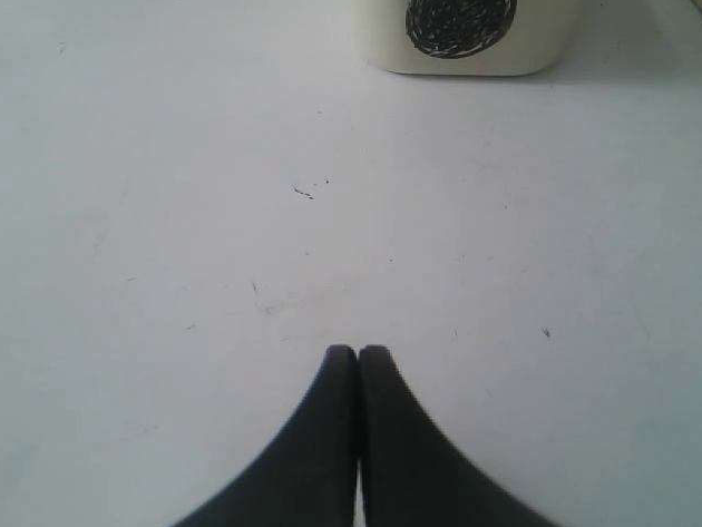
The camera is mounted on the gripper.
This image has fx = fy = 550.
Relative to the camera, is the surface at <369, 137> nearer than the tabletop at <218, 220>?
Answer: no
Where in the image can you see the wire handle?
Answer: I can't see the wire handle here.
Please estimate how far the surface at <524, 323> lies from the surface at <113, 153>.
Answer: about 236 mm
